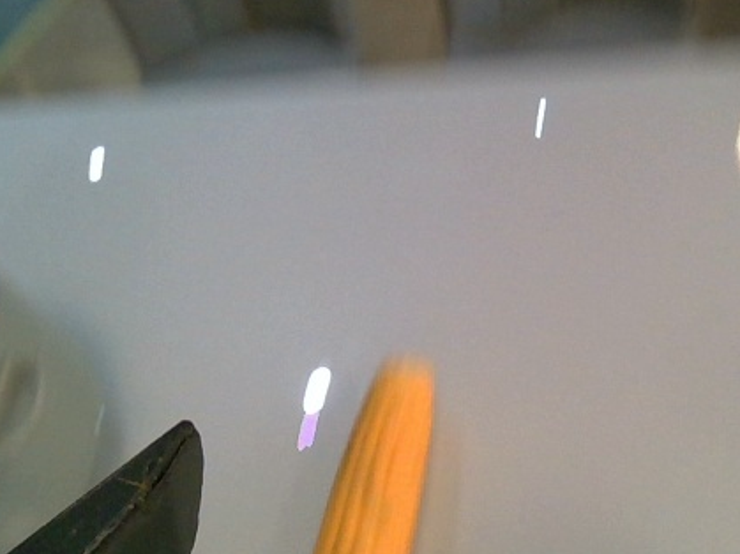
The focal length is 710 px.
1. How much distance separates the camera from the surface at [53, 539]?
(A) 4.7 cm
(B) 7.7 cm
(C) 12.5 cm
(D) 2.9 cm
(B)
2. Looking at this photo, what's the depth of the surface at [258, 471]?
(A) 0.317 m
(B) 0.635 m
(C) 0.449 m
(C)
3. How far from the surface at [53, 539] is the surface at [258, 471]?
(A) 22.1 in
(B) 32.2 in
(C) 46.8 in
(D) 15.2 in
(D)
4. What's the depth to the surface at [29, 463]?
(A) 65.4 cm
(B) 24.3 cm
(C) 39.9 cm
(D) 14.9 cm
(C)
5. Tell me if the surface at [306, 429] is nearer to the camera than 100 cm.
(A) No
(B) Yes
(B)
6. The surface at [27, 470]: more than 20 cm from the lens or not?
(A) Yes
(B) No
(A)
